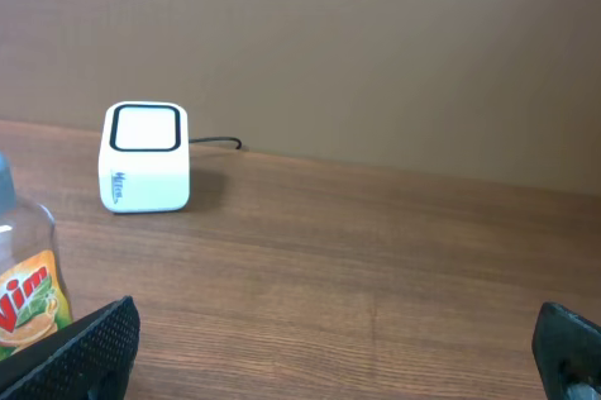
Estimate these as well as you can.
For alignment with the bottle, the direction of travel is left.
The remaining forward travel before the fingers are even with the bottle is 0.08 m.
